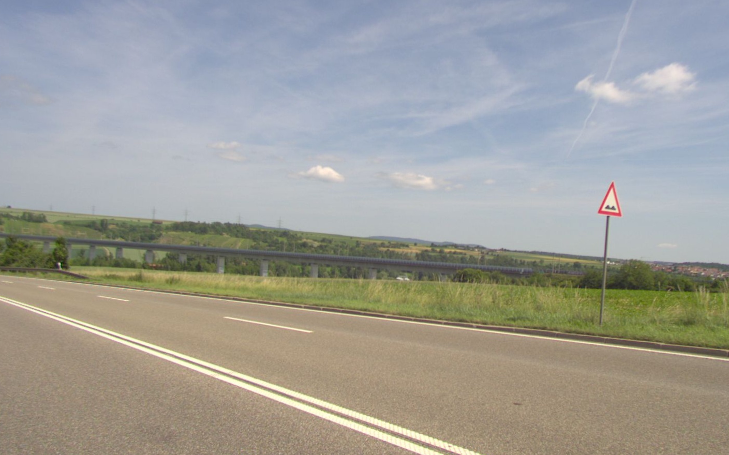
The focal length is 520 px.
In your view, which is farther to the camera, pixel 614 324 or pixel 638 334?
pixel 614 324

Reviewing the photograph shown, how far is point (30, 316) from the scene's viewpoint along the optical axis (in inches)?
596

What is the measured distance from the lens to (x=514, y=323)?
37.2 feet

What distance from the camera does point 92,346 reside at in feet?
30.4

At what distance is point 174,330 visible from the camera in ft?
37.7

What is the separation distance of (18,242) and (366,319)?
245ft

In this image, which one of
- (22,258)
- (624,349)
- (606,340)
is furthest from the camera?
(22,258)

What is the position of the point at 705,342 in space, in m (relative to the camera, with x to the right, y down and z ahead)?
(5.82, 1.90, 8.34)

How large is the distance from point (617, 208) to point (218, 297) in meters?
16.6

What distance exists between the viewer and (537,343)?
957cm

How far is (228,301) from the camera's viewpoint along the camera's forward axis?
2080 centimetres

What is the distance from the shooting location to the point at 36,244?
68.8m

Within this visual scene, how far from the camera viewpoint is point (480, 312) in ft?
41.9

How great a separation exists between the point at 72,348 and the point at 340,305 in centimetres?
834

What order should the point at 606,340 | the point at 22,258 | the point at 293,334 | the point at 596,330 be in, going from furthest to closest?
the point at 22,258, the point at 293,334, the point at 596,330, the point at 606,340

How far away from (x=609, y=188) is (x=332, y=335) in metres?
6.57

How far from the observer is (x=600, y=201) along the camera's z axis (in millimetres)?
10484

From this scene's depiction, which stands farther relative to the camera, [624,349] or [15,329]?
[15,329]

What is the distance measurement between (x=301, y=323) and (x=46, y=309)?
947 cm

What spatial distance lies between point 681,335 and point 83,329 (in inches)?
488

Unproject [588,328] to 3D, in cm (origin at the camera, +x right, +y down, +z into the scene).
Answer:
(455, 199, 1013)

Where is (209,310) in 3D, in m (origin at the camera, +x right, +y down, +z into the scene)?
(-4.96, 2.61, 16.89)
